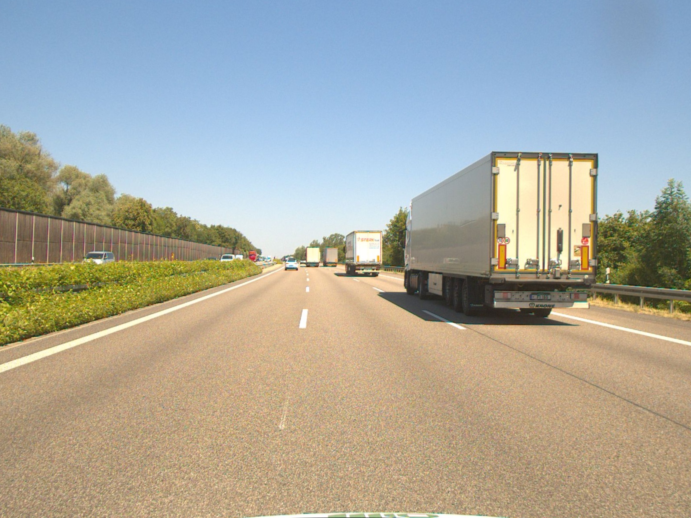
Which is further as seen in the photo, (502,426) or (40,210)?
(40,210)

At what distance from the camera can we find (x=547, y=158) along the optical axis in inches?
621

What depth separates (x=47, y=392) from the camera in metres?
8.04

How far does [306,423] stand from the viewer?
661 centimetres

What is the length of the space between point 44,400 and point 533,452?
5157 mm

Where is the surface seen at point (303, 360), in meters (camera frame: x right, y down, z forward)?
(-0.64, 1.50, 10.81)

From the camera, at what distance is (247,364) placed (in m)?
10.4

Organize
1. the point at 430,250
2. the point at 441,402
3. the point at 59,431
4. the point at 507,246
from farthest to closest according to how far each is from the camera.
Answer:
the point at 430,250 > the point at 507,246 > the point at 441,402 > the point at 59,431

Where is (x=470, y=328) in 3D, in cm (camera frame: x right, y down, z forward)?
(290, 153, 1616)

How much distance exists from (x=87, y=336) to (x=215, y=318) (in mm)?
4673

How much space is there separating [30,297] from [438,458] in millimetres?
12571

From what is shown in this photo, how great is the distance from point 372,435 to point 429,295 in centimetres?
2035

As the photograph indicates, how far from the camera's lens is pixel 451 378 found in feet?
30.4

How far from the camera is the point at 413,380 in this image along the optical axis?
353 inches

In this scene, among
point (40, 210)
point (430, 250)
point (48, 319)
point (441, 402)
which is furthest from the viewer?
point (40, 210)

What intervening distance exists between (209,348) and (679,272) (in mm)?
21169

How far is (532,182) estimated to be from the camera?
15.7m

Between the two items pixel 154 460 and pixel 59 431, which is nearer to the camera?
pixel 154 460

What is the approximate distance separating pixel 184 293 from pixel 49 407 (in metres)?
21.8

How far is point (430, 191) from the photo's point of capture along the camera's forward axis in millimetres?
25612

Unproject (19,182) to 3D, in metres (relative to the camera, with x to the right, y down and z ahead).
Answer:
(-34.68, -7.79, 74.23)

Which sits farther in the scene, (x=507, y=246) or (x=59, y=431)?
(x=507, y=246)

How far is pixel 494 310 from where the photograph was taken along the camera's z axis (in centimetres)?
1820
